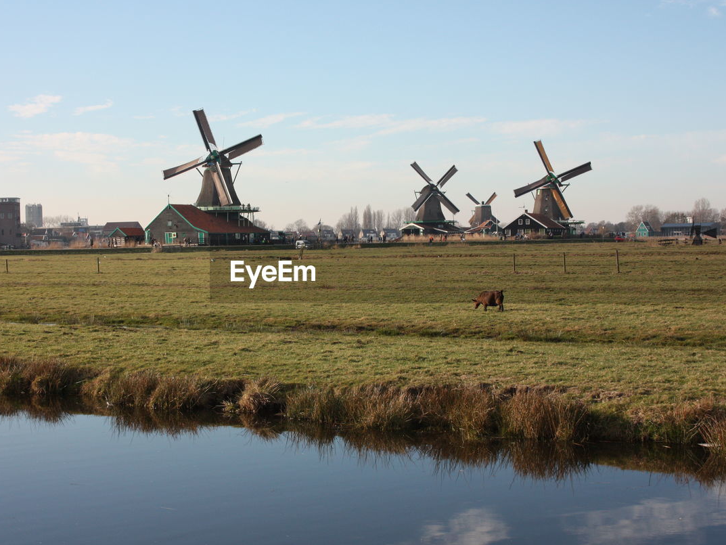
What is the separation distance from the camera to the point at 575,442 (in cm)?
1400

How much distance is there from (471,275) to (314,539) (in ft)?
106

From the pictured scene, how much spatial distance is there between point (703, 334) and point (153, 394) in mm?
15123

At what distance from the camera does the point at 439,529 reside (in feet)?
34.8

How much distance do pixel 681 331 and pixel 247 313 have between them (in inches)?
590

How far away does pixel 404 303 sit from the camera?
99.8 feet

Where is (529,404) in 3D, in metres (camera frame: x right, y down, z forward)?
(3.17, 2.52, 14.50)

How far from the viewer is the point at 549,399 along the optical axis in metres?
14.5

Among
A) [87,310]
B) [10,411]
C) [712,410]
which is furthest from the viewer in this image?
[87,310]

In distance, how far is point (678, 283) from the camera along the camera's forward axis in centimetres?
3563

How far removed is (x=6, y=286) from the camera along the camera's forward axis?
40.2 meters

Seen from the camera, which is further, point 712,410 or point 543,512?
point 712,410

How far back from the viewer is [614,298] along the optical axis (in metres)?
30.6

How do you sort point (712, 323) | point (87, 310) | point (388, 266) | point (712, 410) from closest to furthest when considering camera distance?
point (712, 410) → point (712, 323) → point (87, 310) → point (388, 266)

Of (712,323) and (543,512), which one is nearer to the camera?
(543,512)

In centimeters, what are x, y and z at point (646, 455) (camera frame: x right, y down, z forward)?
(497, 321, 1341)

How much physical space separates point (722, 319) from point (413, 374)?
1219cm

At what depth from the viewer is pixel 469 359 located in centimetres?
1855

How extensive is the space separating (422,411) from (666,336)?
9760 millimetres

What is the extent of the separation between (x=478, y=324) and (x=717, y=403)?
10.5 metres

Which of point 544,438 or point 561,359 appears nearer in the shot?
point 544,438

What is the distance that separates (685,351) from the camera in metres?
19.4

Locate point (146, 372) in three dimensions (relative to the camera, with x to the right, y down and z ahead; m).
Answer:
(-5.06, 2.34, 17.46)
